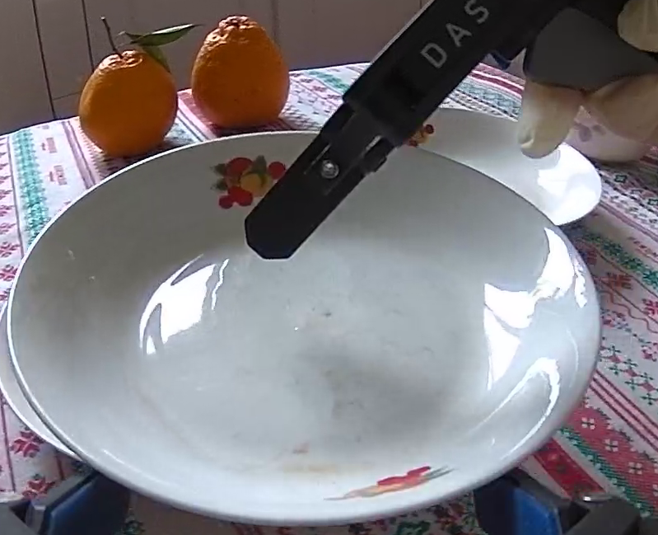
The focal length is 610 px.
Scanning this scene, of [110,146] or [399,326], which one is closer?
[399,326]

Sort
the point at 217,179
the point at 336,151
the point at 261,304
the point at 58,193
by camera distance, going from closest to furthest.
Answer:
1. the point at 336,151
2. the point at 261,304
3. the point at 217,179
4. the point at 58,193

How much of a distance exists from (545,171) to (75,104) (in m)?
0.92

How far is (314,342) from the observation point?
0.19 m

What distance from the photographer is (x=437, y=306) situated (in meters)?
0.20

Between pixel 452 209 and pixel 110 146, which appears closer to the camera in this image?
pixel 452 209

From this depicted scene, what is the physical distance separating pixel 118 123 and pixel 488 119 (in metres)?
0.28

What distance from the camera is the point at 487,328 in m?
0.19

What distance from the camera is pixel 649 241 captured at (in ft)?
1.21

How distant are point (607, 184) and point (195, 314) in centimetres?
35.9

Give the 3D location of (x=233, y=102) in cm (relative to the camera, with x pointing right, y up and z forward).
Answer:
(-7.5, 13.2, 47.5)

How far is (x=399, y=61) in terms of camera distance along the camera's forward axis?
0.456ft

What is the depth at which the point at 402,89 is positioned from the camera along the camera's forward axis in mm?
142

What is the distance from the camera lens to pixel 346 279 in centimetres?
21.4

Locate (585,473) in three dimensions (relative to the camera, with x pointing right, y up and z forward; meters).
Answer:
(0.102, -0.079, 0.218)

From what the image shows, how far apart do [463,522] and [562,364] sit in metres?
0.08

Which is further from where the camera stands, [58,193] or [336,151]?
[58,193]

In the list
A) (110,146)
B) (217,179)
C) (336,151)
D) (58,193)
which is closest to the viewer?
(336,151)

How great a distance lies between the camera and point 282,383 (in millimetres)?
179

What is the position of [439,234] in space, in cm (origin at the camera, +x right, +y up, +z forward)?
(4.0, 1.2, 21.9)

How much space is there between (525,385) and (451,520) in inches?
2.72

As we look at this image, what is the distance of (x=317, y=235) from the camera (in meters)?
0.23

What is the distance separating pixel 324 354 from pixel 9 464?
14.0cm
